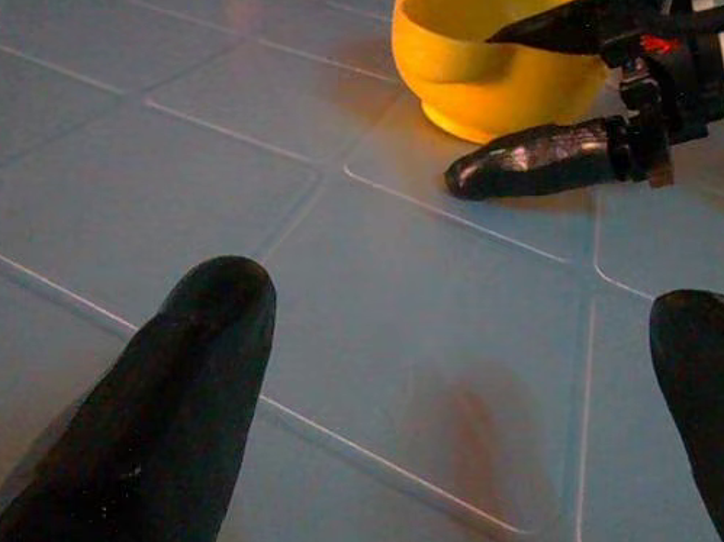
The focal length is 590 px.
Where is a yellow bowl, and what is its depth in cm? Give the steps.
Location: (482, 90)
Opposite edges: (392, 44), (605, 74)
Size in the image = √((605 - 392)² + (74 - 44)²) = 215 px
Physical size ≈ 8.5 cm
Depth = focal length · physical size / size in the image = 590 · 8.5 / 215 = 23.3 cm
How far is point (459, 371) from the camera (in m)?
0.157
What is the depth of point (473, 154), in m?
0.226
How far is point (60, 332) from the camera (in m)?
0.148
